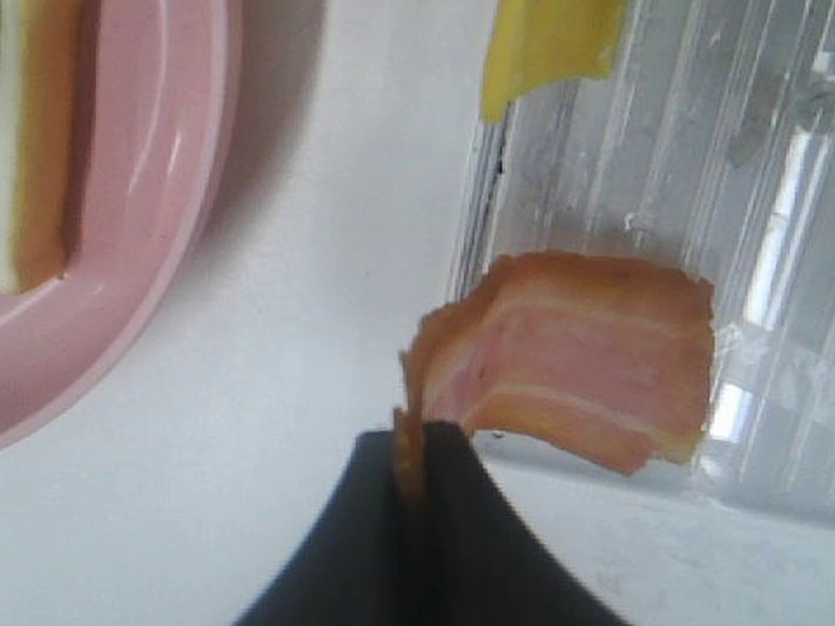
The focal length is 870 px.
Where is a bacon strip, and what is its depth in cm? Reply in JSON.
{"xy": [581, 353], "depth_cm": 18.7}
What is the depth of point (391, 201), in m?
0.196
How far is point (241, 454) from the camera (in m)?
0.218
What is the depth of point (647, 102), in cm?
18.3
